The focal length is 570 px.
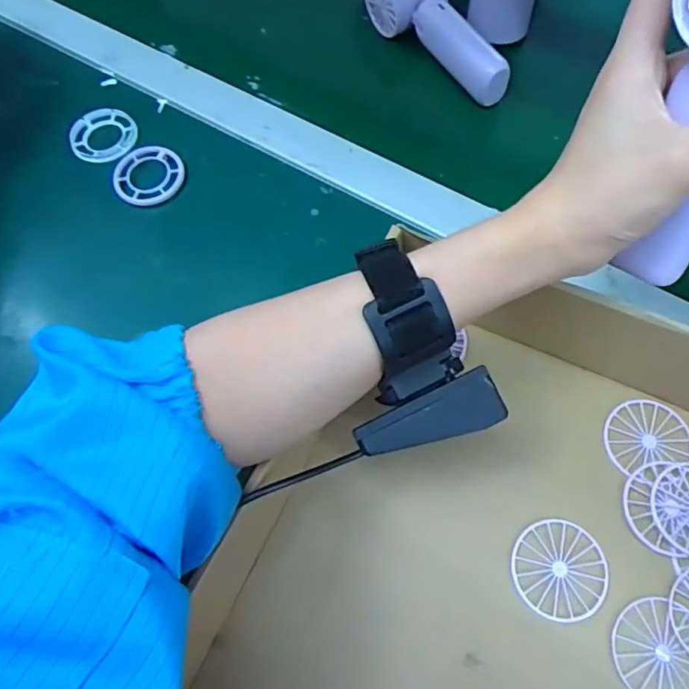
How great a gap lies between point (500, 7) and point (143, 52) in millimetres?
320

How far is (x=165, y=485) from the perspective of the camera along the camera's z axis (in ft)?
0.681

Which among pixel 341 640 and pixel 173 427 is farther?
pixel 341 640

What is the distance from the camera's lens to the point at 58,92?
0.506 metres

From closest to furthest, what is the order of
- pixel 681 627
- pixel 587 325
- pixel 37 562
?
1. pixel 37 562
2. pixel 681 627
3. pixel 587 325

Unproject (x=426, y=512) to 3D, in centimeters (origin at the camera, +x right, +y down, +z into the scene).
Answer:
(4.8, 9.6, 32.9)

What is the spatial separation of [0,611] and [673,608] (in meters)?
0.304

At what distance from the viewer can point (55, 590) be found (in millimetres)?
178

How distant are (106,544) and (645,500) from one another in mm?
277

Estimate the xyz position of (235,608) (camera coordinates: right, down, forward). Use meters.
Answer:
(-0.058, 0.142, 0.316)

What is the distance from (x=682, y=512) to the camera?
310 millimetres

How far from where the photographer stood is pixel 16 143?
47.9 centimetres

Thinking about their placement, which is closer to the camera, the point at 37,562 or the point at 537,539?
the point at 37,562

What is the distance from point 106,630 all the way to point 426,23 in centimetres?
47.4

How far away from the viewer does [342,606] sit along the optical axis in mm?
314

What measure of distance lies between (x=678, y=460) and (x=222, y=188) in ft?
1.192

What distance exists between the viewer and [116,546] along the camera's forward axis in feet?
0.620

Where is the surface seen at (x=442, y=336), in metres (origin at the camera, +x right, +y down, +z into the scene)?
(0.044, -0.004, 0.250)

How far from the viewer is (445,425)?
269 mm

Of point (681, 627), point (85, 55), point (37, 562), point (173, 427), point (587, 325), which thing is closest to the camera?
point (37, 562)

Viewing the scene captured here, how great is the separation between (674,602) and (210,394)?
262 millimetres

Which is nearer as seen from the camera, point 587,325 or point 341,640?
point 341,640

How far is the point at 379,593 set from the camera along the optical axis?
0.317 metres
